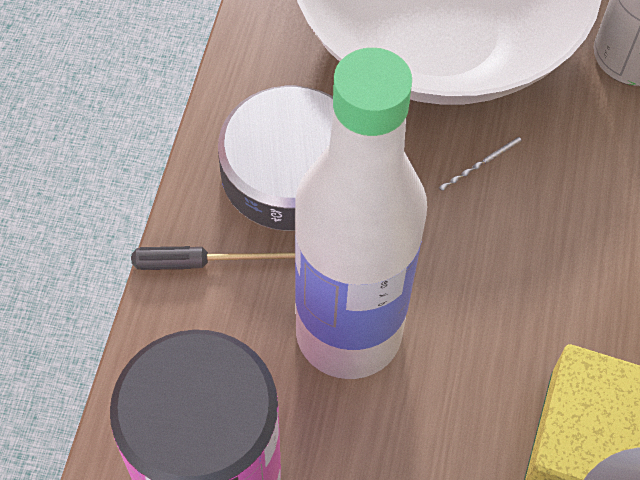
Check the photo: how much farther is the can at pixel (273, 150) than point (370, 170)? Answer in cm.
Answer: 18.9 cm
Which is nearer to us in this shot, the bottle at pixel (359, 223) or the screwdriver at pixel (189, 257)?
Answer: the bottle
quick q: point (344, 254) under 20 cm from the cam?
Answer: no
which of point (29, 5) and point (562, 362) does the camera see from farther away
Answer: point (29, 5)
